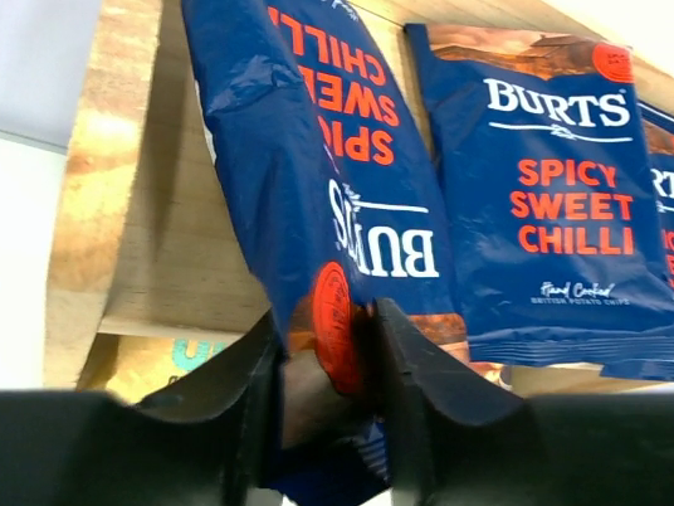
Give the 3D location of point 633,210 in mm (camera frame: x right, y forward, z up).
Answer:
(144, 234, 21)

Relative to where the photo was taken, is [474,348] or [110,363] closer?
[474,348]

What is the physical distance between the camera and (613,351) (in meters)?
0.22

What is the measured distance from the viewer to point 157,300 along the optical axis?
156mm

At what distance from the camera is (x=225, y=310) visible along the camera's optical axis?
0.17 metres

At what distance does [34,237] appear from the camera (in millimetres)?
542

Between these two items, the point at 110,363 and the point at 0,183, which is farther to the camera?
the point at 0,183

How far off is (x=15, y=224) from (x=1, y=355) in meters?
0.14

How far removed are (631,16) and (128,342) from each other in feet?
1.64

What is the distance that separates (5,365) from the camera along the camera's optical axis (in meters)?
0.49

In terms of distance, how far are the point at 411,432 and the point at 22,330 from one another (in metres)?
0.55

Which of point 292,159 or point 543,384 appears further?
point 543,384

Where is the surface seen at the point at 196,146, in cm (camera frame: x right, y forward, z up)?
(-5.2, 18.2, 4.0)

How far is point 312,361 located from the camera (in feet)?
0.36

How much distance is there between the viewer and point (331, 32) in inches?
7.07

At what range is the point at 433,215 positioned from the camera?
0.19 m

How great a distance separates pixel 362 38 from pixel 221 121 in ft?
0.30
